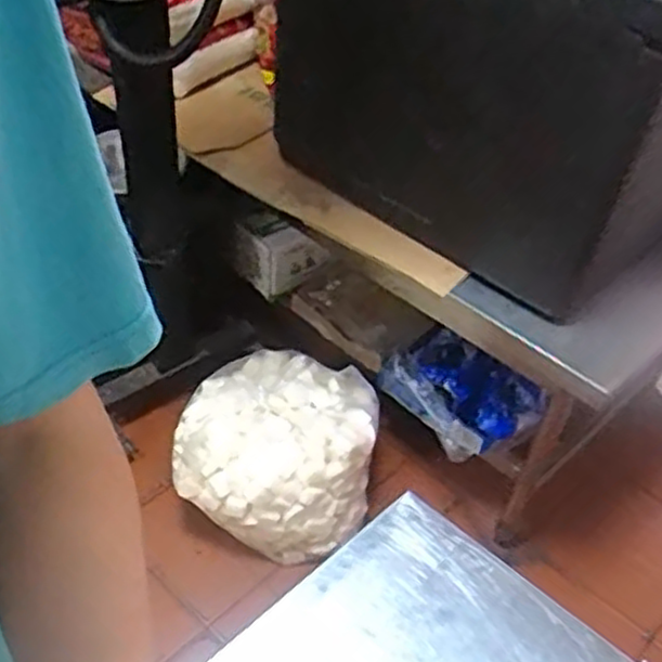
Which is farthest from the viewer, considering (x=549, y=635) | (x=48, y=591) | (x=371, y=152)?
(x=371, y=152)

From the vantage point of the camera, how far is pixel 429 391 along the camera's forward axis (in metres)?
1.580

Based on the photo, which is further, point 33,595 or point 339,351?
point 339,351

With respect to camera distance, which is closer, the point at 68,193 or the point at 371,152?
the point at 68,193

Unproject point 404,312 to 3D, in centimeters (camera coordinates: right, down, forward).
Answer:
(14.9, -2.9, 167.3)

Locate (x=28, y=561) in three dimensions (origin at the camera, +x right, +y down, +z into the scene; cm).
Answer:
(-14.5, 11.1, 35.6)

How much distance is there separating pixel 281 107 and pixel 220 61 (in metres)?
0.480

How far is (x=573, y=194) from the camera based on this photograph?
1.282m

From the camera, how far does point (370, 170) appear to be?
1452 mm

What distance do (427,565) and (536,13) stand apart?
0.820 meters

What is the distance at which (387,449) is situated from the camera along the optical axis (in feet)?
5.886

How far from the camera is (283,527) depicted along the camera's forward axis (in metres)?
1.436

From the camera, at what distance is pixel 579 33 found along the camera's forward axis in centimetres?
113.4

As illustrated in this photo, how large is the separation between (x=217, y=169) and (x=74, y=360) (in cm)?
136.3

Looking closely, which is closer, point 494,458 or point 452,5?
point 452,5

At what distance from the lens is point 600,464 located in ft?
6.023

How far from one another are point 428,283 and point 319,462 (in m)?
0.385

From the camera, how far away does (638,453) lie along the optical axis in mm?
1874

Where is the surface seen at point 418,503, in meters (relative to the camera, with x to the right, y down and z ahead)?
(0.079, 0.159, 0.707)

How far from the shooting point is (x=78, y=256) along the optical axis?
12.19 inches

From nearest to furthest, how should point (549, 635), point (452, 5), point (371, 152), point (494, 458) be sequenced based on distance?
point (549, 635)
point (452, 5)
point (371, 152)
point (494, 458)

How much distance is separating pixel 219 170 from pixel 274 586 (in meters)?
0.850

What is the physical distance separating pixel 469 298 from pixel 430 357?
0.985 feet
